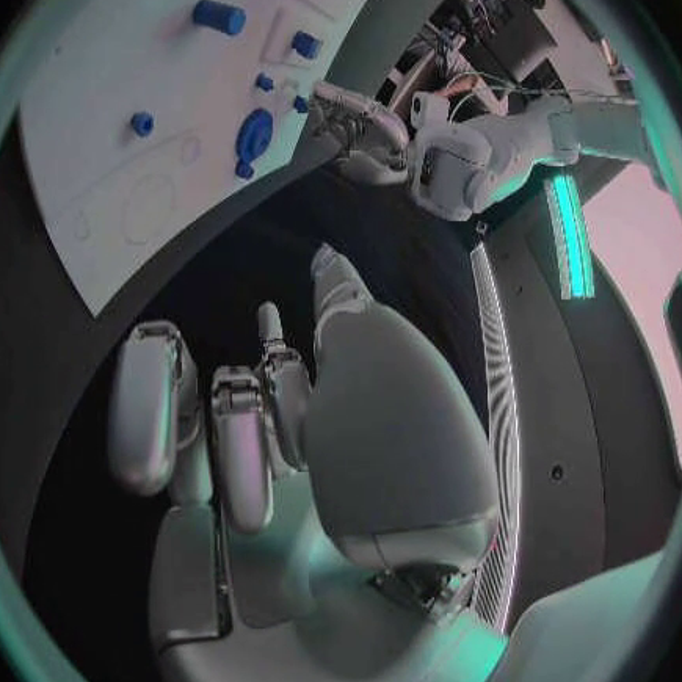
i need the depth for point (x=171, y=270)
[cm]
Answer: 24.6 cm.
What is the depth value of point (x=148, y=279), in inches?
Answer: 7.9 in.
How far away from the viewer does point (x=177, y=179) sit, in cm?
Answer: 15.2 cm.
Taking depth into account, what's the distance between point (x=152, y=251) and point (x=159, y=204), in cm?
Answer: 5.0 cm.
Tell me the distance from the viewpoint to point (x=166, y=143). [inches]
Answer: 4.4 in.
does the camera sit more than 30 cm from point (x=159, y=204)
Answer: No.
